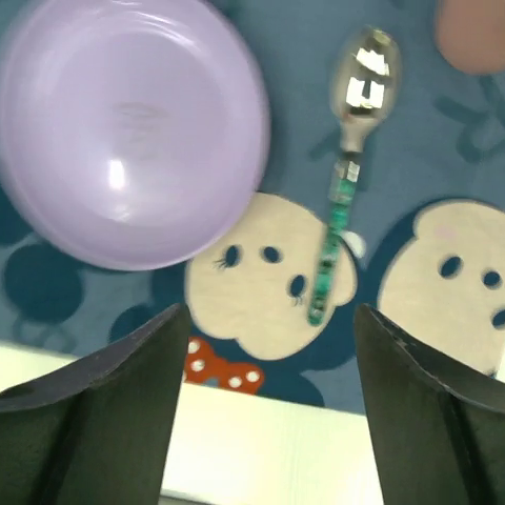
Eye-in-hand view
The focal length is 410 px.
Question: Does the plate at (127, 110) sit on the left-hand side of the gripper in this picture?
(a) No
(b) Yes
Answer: b

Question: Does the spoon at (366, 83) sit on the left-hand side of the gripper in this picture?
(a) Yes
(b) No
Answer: b

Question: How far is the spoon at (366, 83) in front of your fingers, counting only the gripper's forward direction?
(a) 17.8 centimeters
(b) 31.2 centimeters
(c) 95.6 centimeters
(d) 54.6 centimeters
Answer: a

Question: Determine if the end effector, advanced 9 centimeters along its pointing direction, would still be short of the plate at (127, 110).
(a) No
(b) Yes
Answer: b

